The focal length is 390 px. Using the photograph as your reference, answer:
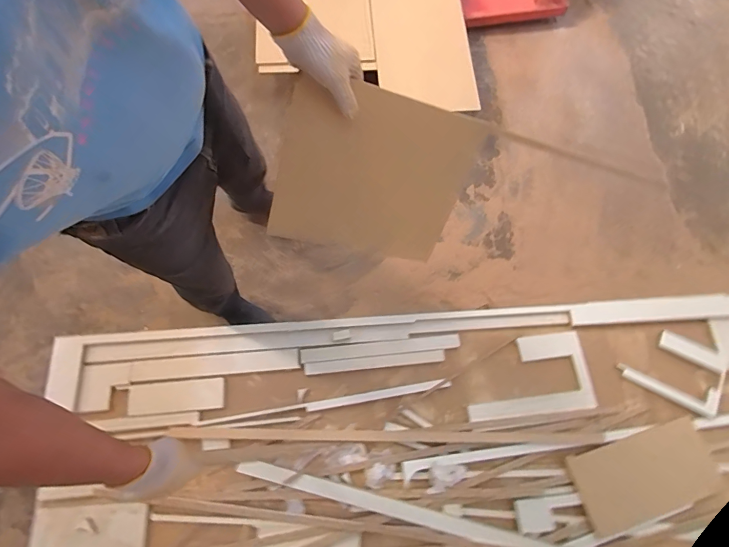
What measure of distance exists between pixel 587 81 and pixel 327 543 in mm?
1936

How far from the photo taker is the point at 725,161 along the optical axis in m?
1.473

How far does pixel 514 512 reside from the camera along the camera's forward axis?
1016 millimetres

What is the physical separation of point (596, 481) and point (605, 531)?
11.4cm

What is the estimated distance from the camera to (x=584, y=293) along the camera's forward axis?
134.2 cm

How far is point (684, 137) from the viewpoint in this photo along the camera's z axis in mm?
1469

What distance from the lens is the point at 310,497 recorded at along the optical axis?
1036 mm

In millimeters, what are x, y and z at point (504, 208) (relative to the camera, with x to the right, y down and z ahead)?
(526, -244, 1442)

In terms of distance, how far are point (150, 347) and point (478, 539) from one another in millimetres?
1038

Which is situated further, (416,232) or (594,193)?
(594,193)

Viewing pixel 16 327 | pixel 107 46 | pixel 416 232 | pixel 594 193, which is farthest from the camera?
pixel 594 193

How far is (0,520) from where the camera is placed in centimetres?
112.3

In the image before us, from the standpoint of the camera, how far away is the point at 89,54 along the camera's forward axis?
10.08 inches

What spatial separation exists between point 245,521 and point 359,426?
372mm

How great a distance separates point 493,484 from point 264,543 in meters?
0.612

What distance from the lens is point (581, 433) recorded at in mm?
1080

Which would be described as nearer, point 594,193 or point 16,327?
point 16,327

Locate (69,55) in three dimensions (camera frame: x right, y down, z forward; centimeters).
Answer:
(-18.0, -13.4, 24.0)

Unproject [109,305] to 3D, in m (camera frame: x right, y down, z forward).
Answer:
(-0.864, 0.108, 1.336)

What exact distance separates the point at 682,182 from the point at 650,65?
570 mm

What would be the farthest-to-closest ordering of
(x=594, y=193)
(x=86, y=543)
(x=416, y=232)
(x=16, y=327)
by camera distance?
(x=594, y=193)
(x=16, y=327)
(x=86, y=543)
(x=416, y=232)

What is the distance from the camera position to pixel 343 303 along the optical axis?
1.341 m

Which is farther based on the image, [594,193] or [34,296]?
[594,193]
